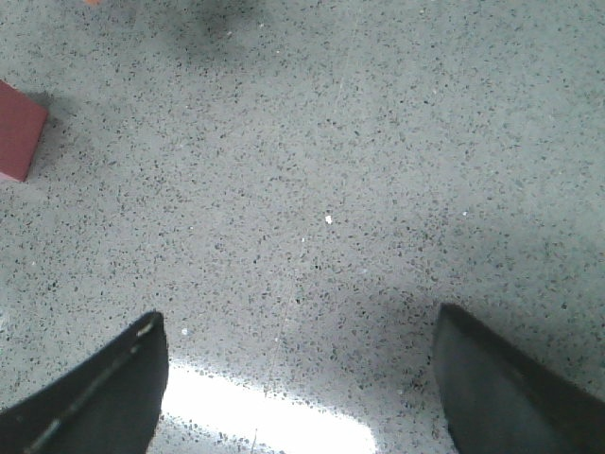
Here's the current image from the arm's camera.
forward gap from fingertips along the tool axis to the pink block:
24.6 cm.
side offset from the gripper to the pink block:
Left: 20.6 cm.
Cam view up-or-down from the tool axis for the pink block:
Up.
